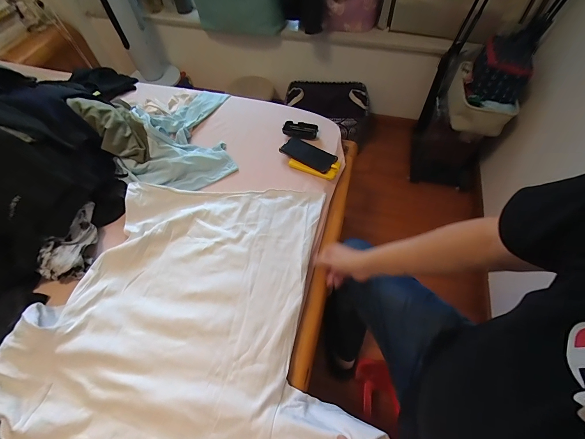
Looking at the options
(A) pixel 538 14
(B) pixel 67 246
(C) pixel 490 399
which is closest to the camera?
(C) pixel 490 399

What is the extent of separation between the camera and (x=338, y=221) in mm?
768

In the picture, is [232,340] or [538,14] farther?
[538,14]

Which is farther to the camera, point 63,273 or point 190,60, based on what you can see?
point 190,60

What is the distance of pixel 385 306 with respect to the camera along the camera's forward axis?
0.621m

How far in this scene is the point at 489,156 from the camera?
1242mm

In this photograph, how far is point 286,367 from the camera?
571 millimetres

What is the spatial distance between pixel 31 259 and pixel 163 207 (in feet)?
0.983

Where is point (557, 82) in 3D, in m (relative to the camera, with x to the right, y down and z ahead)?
(0.926, -0.478, 0.995)

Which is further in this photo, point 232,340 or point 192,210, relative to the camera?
point 192,210

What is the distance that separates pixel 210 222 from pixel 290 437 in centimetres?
49.5

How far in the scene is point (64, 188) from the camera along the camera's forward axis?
660 millimetres

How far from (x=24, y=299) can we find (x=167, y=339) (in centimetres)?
33.9

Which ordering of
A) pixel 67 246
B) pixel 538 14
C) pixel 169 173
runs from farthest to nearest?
pixel 538 14, pixel 169 173, pixel 67 246

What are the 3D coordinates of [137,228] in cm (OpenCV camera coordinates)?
(-39.5, 2.4, 72.6)

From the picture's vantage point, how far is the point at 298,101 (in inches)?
53.57

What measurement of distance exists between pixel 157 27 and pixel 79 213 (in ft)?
4.208

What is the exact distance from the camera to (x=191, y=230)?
733 mm

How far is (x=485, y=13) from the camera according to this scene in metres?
1.060

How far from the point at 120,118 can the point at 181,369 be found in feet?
2.269

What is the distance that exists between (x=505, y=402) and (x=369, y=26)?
1.430 meters

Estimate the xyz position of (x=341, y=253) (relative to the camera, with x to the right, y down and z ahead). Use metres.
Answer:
(0.105, 0.073, 0.608)

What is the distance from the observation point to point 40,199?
25.30 inches
